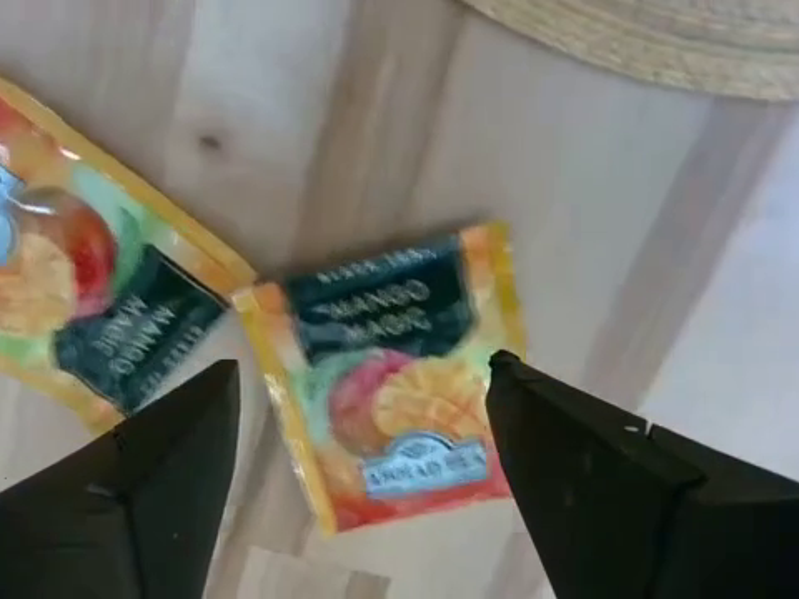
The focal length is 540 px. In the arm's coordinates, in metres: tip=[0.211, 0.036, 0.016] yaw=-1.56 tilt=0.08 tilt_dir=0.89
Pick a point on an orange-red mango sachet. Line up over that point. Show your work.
Orange-red mango sachet: at (397, 400)
Spot straight below the gripper: (372, 338)
Gap right in the image ≈ 0.007 m
Gap up in the image ≈ -0.017 m
Image right, in the arm's axes = (cos(yaw), sin(yaw)) = (cos(-1.56), sin(-1.56)) = (0.011, -1.000)
Image up, in the arm's axes = (-sin(yaw), cos(yaw)) = (1.000, 0.011)
Move = gap right × image right + gap up × image up = 0.007 × (0.011, -1.000) + (-0.017) × (1.000, 0.011) = (-0.017, -0.007) m
Goal = tip + move = (0.211, 0.036) + (-0.017, -0.007) = (0.194, 0.029) m
Distance to move = √((-0.017)² + (-0.007)²) = 0.018 m
Already lined up (within 0.02 m)? 0.018 < 0.02, so yes
